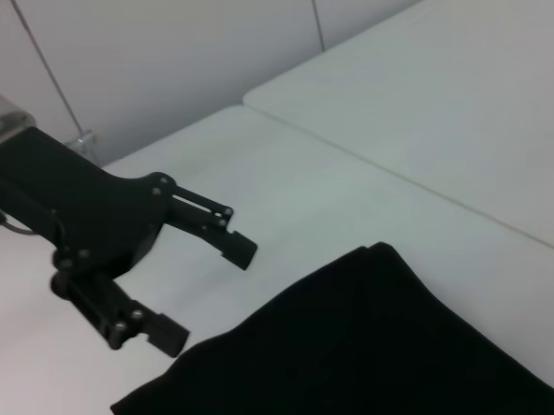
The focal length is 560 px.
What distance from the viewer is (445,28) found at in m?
0.834

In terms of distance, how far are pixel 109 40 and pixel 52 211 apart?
493 mm

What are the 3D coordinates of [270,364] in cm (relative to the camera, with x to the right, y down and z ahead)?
(-0.4, 11.4, 41.2)

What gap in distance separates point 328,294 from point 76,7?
499 mm

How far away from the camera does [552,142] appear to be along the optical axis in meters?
0.545

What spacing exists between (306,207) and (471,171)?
0.533 feet

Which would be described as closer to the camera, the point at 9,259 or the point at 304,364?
the point at 304,364

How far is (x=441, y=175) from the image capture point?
550 millimetres

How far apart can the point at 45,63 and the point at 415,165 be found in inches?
18.76

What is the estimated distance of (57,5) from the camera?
698 millimetres

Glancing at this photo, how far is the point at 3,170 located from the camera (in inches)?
12.70

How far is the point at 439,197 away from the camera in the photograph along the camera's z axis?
523mm

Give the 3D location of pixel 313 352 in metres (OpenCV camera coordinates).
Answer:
(0.026, 0.106, 0.412)

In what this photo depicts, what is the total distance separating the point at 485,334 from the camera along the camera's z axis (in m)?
0.391

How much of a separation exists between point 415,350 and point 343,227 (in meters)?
0.158

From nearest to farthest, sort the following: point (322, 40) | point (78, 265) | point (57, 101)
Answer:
1. point (78, 265)
2. point (57, 101)
3. point (322, 40)

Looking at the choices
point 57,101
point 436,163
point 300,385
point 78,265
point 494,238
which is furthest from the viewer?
point 57,101

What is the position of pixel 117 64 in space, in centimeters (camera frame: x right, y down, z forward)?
(-21.2, -19.1, 76.3)

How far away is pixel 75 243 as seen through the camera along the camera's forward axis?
0.307m

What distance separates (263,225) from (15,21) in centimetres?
40.1

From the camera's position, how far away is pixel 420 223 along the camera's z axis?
50.0 cm

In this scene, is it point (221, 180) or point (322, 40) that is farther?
point (322, 40)

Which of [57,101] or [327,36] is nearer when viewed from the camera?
[57,101]
